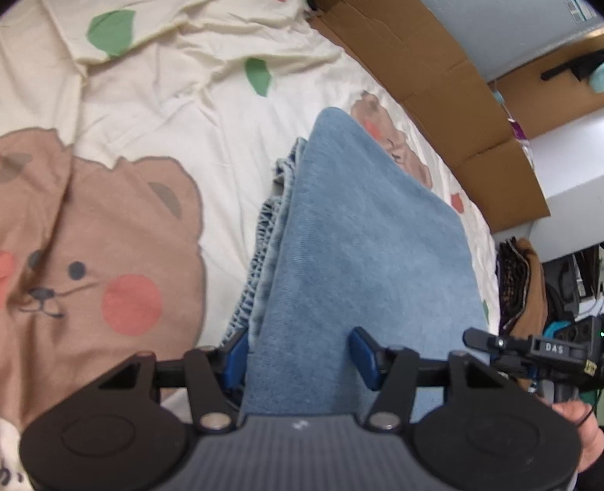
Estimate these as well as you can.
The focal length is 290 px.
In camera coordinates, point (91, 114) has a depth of 15.6 centimetres.
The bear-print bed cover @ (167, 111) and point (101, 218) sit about 10.9 centimetres from each other.
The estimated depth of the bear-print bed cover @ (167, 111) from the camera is 20.0 centimetres.
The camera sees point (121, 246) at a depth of 14.9 centimetres.
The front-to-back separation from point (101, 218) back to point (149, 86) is 4.9 centimetres.
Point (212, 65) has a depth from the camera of 23.8 centimetres.
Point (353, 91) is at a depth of 40.8 centimetres.
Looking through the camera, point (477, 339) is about 22.0 centimetres away.
